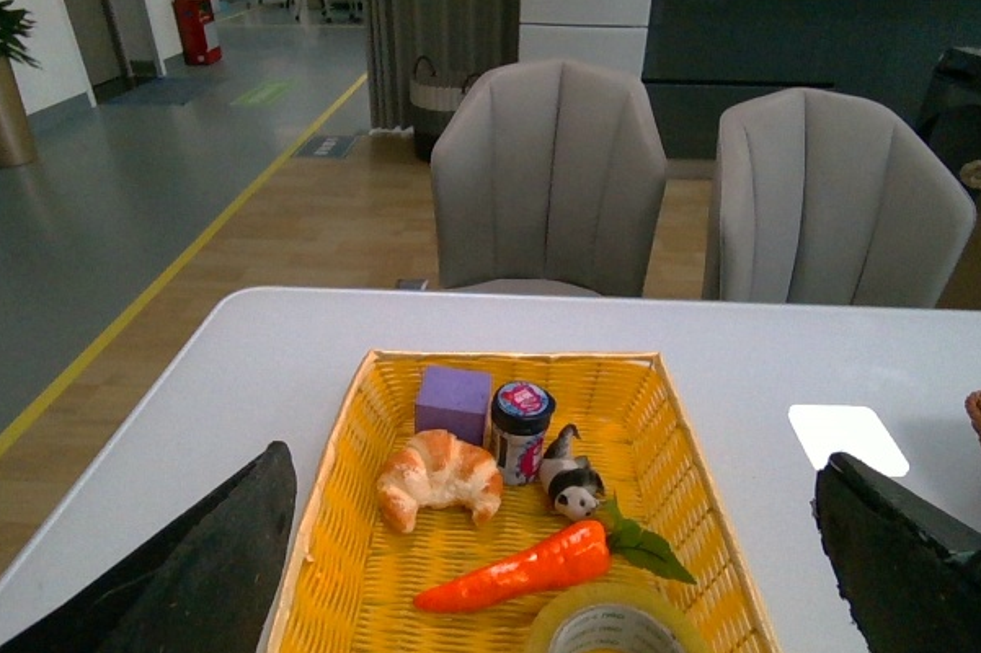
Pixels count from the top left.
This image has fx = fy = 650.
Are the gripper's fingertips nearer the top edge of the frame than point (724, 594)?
yes

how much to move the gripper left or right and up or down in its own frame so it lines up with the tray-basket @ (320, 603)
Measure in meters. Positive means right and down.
(-0.113, 0.276)

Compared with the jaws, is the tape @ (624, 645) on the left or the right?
right

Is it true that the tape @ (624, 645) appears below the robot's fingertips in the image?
yes

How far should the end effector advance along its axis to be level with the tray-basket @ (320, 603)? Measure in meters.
0.187

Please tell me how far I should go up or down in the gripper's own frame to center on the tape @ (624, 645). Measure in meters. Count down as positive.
0.309

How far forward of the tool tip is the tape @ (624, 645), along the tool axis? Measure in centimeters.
18.0

